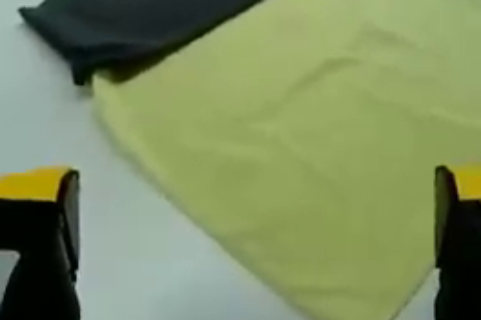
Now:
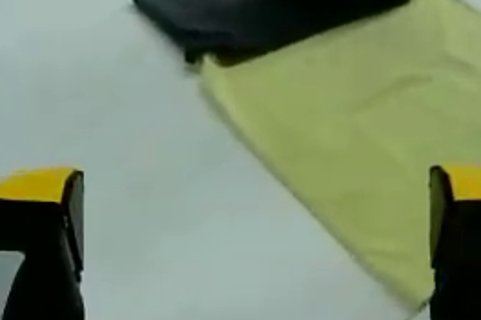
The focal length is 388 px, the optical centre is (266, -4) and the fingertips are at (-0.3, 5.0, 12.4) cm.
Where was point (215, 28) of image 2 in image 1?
[106, 38]
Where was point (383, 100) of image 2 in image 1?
[301, 95]
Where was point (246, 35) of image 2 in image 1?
[142, 39]
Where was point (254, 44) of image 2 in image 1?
[149, 50]
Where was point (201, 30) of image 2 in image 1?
[89, 45]
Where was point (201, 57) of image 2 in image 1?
[90, 77]
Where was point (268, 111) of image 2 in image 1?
[168, 131]
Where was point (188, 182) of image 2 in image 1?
[90, 228]
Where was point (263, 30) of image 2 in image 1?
[160, 30]
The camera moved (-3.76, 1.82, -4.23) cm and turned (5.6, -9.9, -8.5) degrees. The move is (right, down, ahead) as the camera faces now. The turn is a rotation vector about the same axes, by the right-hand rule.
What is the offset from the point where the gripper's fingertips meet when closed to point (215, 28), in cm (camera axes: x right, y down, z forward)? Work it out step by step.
In image 1: (106, 38)
Lens distortion: too large to triangulate
Estimated depth ≈ 34.5 cm
Right of the camera = (x - centre x) × depth / focal length = (215 - 266) × 34.5 / 388 = -4.5 cm
Down from the camera = (y - centre y) × depth / focal length = (28 - (-4)) × 34.5 / 388 = 2.8 cm
From the fingertips = (right, down, depth) - fingertips = (-4.5, 2.8, 34.5) - (-0.3, 5.0, 12.4) = (-4.2, -2.2, 22.1) cm
Between the fingers? no
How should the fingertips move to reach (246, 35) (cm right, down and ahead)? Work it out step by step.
In image 1: (142, 39)
Lens distortion: too large to triangulate
Estimated depth ≈ 34.8 cm
Right of the camera = (x - centre x) × depth / focal length = (246 - 266) × 34.8 / 388 = -1.8 cm
Down from the camera = (y - centre y) × depth / focal length = (35 - (-4)) × 34.8 / 388 = 3.5 cm
From the fingertips = (right, down, depth) - fingertips = (-1.8, 3.5, 34.8) - (-0.3, 5.0, 12.4) = (-1.5, -1.5, 22.4) cm
Between the fingers? no
